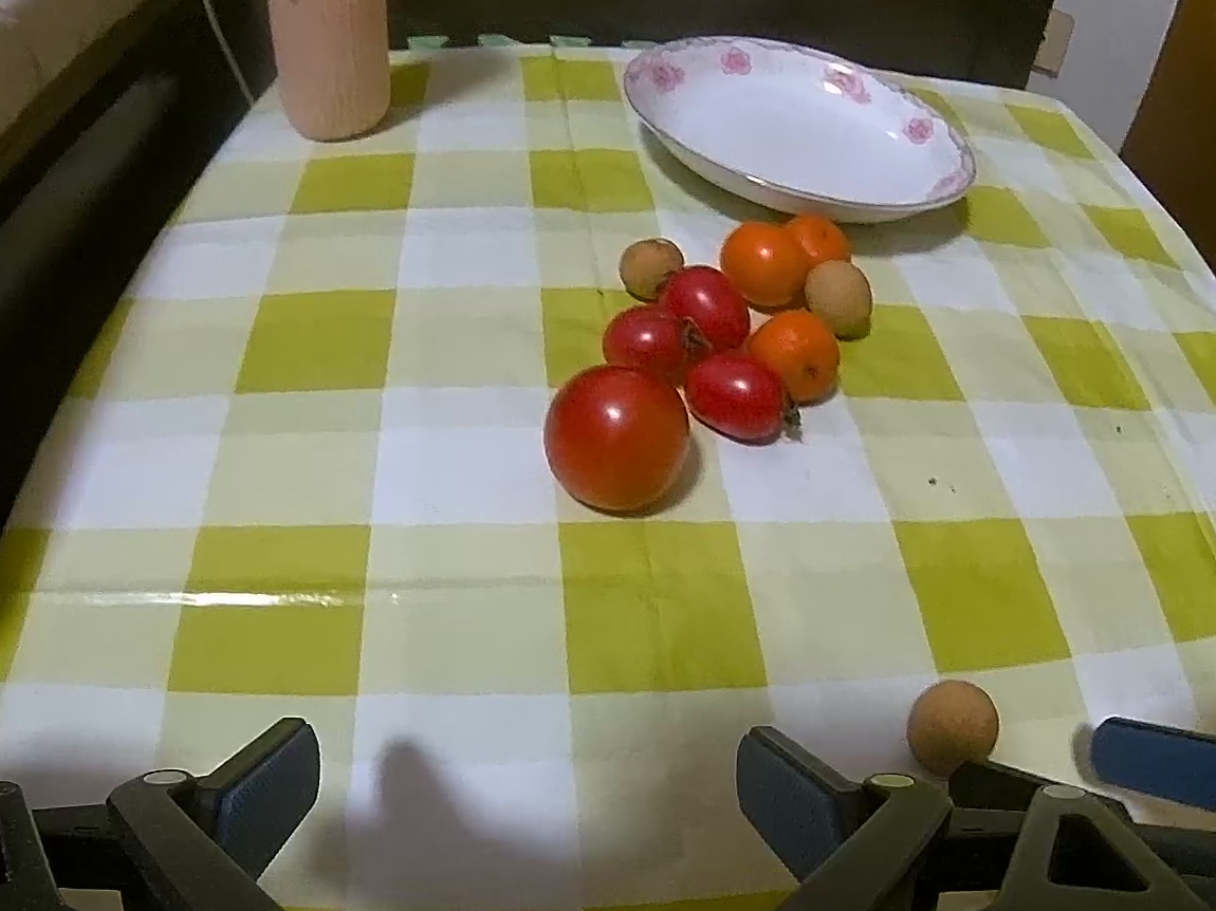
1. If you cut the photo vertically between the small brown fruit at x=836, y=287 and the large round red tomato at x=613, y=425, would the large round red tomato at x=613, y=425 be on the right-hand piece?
no
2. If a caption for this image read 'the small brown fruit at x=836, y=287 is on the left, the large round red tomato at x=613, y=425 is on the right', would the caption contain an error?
yes
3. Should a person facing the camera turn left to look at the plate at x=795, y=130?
yes
